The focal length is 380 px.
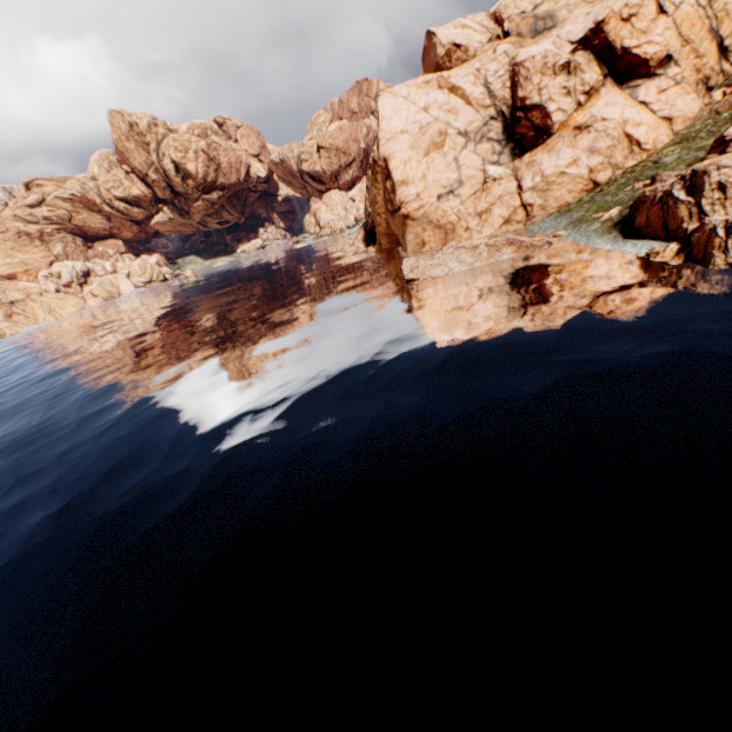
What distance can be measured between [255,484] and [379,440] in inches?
190

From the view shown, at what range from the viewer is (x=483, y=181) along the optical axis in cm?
4947

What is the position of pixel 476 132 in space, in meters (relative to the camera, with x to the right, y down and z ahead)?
(14.69, -31.19, 50.47)

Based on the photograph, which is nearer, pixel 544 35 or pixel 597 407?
pixel 597 407

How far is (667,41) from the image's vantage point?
4120 centimetres

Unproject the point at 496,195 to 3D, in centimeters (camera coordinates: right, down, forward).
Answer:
(1560, -2040, 4538)

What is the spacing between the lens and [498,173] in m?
48.9

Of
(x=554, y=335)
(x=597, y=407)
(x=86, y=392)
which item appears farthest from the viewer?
(x=86, y=392)

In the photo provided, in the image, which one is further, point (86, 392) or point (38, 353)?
point (38, 353)

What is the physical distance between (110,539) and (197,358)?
1959cm

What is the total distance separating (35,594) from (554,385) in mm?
19026

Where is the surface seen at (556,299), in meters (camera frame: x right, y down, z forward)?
(10.99, -3.84, 21.89)

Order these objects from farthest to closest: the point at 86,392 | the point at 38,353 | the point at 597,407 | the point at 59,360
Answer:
the point at 38,353 > the point at 59,360 > the point at 86,392 > the point at 597,407

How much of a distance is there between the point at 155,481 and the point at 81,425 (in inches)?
503

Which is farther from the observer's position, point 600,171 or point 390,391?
point 600,171

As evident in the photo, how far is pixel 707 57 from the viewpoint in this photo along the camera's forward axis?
43.1 m

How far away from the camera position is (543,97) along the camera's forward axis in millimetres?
45122

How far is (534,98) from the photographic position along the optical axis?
45.7 meters

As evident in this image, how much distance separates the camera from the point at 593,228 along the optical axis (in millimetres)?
31610

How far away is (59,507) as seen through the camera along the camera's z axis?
15997 millimetres

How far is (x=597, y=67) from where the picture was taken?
4330 centimetres

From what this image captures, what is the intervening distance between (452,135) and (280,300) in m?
32.4

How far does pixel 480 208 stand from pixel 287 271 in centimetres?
3284
